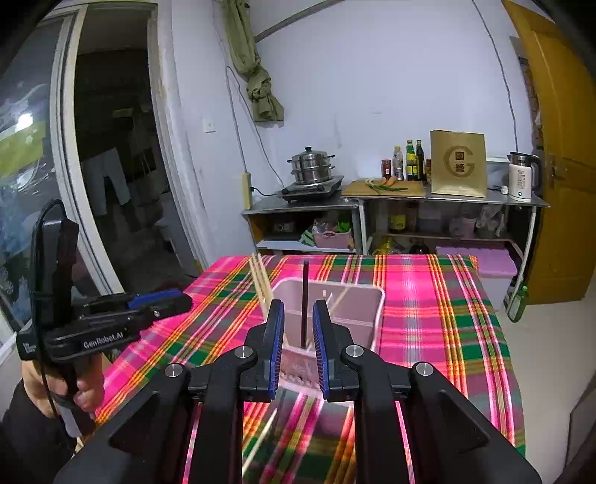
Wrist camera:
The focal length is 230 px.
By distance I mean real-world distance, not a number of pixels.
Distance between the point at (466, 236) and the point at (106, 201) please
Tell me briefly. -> 3.46 m
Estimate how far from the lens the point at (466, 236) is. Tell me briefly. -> About 1.15 m from the camera.
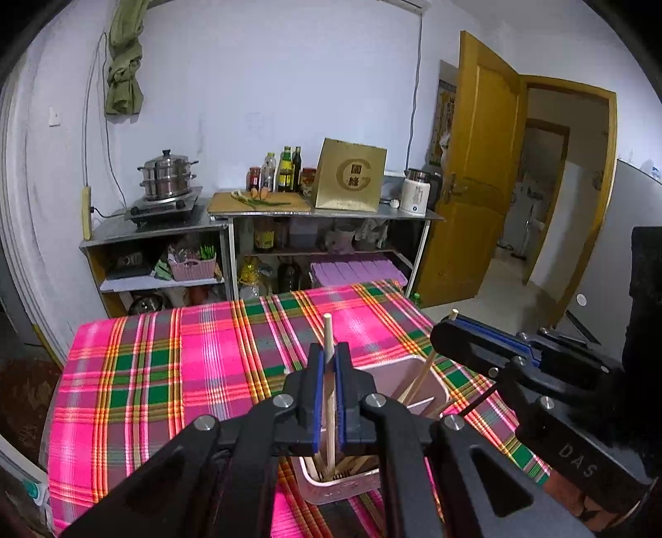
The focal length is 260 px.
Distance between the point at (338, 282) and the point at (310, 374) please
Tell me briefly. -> 1.26 m
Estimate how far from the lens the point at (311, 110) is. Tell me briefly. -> About 1.19 m from the camera.
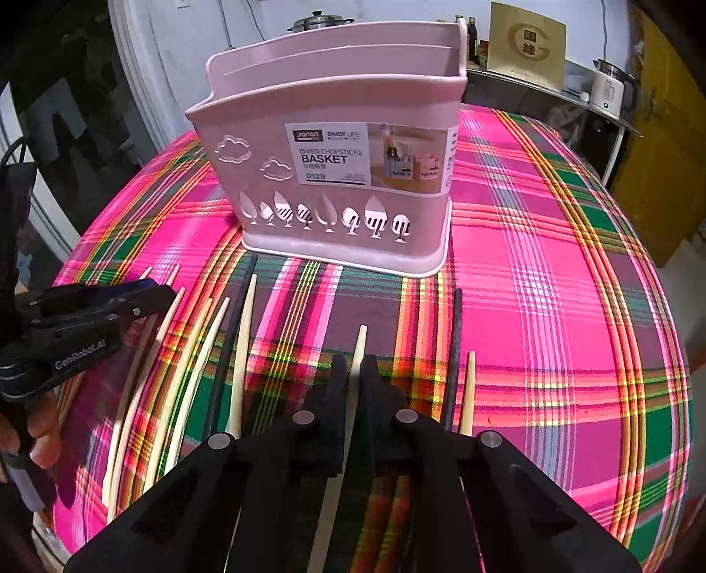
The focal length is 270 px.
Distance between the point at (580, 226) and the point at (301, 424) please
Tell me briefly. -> 0.25 m
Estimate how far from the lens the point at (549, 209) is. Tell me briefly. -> About 0.18 m from the camera.
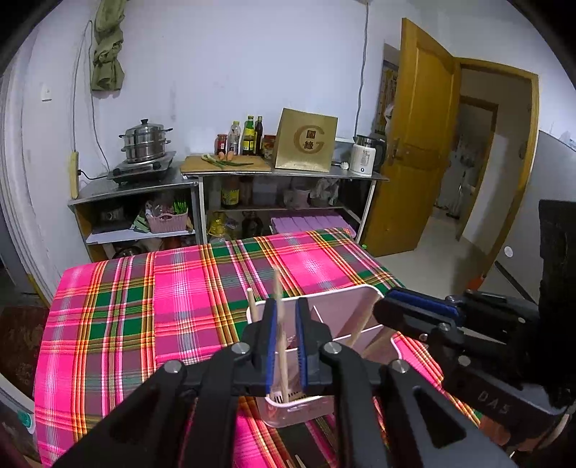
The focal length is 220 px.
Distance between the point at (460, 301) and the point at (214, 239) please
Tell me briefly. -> 1.31 m
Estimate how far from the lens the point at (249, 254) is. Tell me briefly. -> About 0.50 m from the camera.
